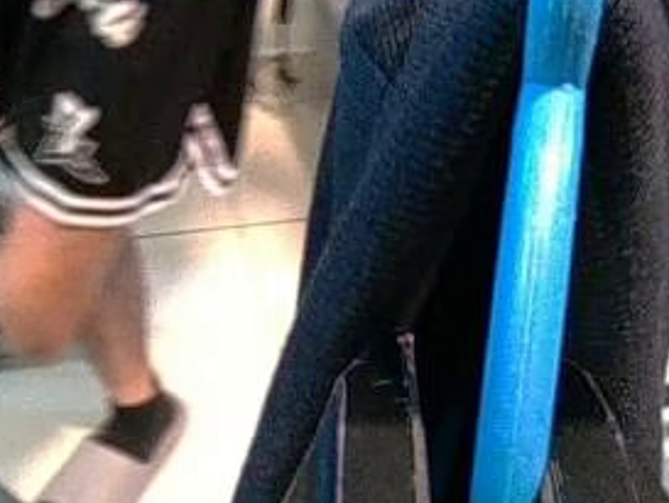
estimated depth of the point at (145, 410):
1188 millimetres
estimated depth of the point at (403, 472):
78 millimetres
estimated depth of the point at (33, 190):
785 millimetres
estimated depth of the point at (47, 150):
761 millimetres
estimated depth of the point at (376, 494):
76 millimetres
estimated depth of the point at (589, 325):
102 millimetres
